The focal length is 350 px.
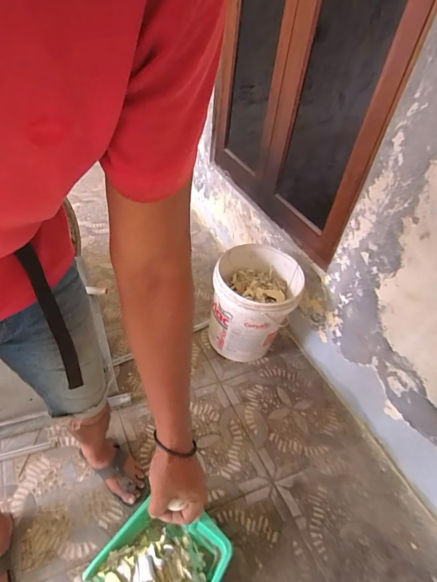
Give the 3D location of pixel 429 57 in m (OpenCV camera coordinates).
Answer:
(0.430, -0.478, 0.846)

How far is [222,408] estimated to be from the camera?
124.2 centimetres

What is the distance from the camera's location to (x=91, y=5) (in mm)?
186

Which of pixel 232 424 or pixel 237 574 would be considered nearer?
pixel 237 574

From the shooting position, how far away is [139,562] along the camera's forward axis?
833 mm

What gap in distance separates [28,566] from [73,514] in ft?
0.523

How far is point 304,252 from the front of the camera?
4.462ft

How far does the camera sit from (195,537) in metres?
0.920

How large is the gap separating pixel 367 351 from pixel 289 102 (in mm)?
870

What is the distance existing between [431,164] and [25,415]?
1.282m

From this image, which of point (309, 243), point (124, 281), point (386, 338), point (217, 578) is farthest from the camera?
point (309, 243)

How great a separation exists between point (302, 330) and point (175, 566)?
3.055ft

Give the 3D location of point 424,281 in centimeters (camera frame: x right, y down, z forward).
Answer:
(50.3, -1.3, 94.4)

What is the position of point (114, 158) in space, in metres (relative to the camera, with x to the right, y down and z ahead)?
(-0.082, -0.100, 0.275)

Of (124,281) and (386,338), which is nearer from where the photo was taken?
(124,281)

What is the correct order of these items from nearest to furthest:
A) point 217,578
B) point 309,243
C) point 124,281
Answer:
point 124,281 → point 217,578 → point 309,243

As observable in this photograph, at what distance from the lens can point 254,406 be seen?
125.8 cm

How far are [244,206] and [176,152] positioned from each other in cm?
140.4

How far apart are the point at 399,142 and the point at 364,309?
461 mm

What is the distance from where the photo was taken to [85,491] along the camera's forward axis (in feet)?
3.181

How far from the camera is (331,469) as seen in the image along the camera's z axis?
1.112m

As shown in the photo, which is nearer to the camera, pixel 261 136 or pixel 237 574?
pixel 237 574

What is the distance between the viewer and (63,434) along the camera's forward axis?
1080 millimetres
